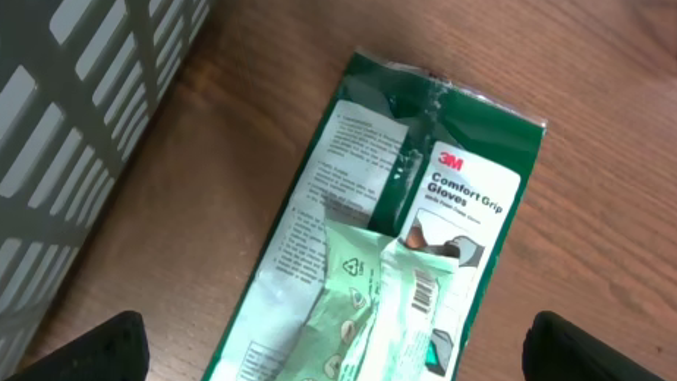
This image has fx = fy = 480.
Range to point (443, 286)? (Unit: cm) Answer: 27.4 cm
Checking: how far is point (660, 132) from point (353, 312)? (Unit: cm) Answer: 29.7 cm
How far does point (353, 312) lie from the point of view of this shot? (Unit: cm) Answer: 25.3 cm
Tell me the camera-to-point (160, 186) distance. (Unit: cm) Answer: 28.4 cm
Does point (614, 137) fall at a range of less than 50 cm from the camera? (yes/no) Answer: yes
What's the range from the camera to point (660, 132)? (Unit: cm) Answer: 37.6 cm
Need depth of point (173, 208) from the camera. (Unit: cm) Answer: 28.3 cm
